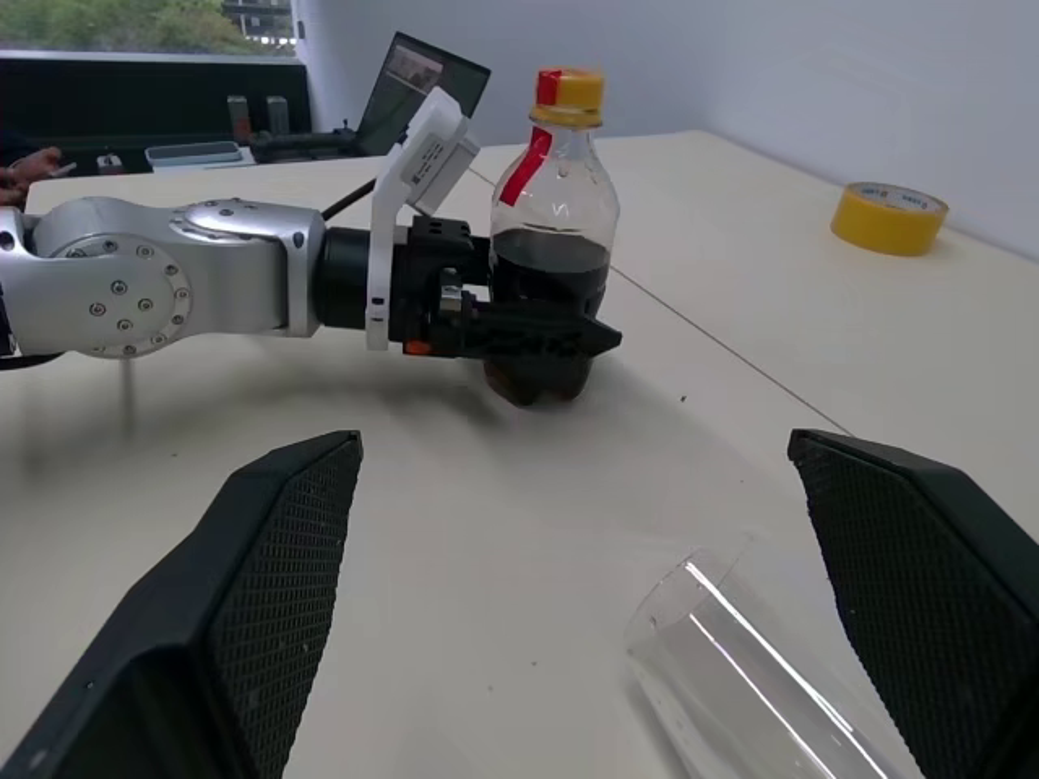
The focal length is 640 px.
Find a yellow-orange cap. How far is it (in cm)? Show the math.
Position in the image: (569, 98)
Edge pixels: (536, 93), (601, 100)
Size in the image = √((601 − 536)² + (100 − 93)²) = 65 px
Real size ≈ 2.9 cm
Distance = focal length × real size ÷ size in the image = 640 × 2.9 ÷ 65 = 28.6 cm
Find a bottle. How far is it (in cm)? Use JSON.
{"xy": [554, 206], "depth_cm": 28.8}
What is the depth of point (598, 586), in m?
0.25
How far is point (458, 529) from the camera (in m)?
0.27
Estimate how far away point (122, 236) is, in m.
0.25
